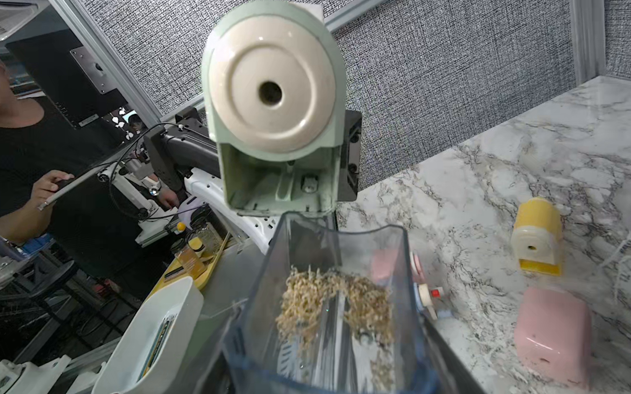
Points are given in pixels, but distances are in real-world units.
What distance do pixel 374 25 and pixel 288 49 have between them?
0.661 meters

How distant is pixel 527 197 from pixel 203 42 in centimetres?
75.2

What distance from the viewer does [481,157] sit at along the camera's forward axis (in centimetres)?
63.2

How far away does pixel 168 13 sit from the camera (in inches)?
24.59

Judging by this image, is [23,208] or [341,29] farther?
[23,208]

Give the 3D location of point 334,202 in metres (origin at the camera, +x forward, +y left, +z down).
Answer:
(0.148, -0.010, 0.002)

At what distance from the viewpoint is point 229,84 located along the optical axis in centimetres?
10.2

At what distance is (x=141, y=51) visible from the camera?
2.170ft

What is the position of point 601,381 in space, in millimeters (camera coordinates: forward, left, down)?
(295, -296, 176)

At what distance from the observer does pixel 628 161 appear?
1.462ft

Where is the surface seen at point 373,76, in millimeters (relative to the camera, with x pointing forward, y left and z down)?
(697, -151, -291)

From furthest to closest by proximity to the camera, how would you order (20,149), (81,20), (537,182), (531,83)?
(20,149) → (531,83) → (81,20) → (537,182)

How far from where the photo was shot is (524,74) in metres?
0.695

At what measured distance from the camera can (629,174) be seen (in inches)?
16.93

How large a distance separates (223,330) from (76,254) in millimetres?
1444

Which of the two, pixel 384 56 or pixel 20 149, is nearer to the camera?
pixel 384 56

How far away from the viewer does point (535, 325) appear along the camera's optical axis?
289 mm

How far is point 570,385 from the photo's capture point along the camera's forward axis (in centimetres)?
30.4

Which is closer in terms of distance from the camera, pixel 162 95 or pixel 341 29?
pixel 341 29

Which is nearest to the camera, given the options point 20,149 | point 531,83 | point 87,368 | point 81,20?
point 81,20

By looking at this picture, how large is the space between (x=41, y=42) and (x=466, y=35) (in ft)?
3.403

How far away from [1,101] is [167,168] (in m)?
0.817

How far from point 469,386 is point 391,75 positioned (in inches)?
28.56
